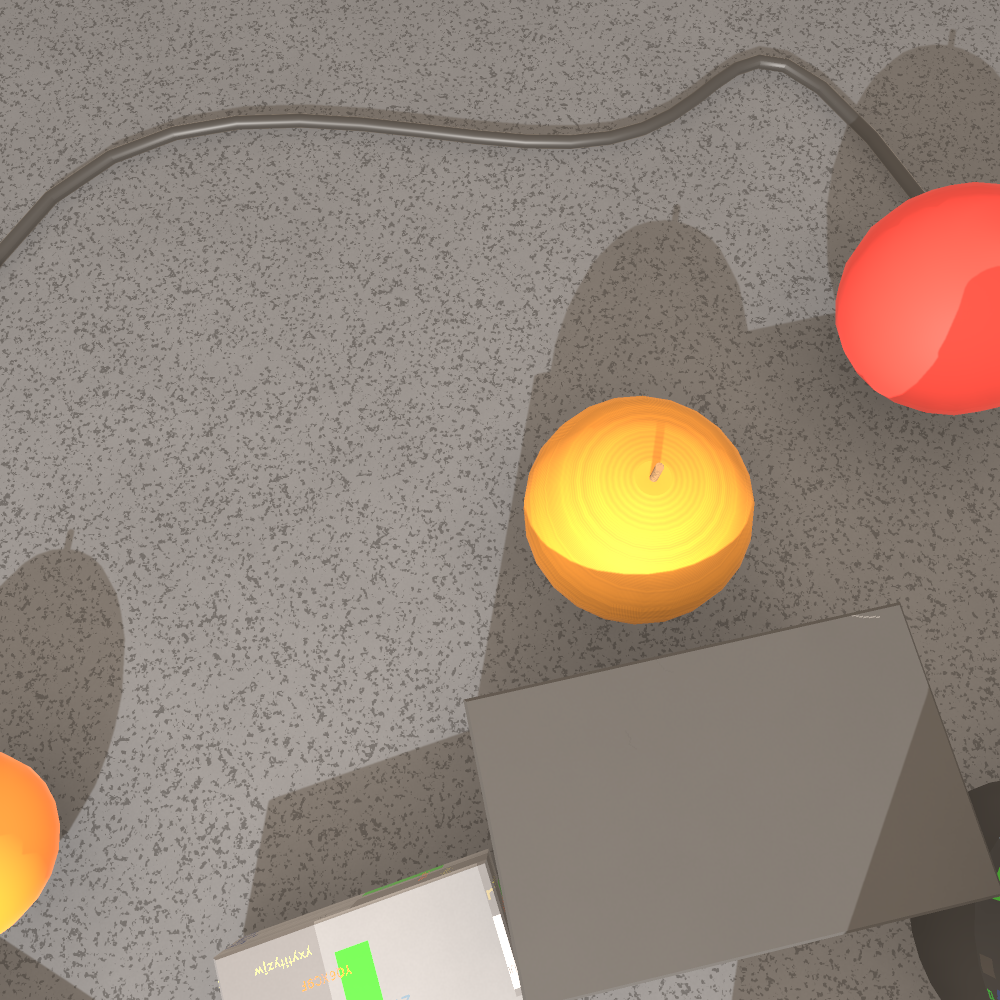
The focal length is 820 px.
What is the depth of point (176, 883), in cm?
27.5
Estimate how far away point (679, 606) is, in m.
0.253
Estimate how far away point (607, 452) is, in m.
0.245
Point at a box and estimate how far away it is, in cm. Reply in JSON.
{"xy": [723, 804], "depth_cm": 20.8}
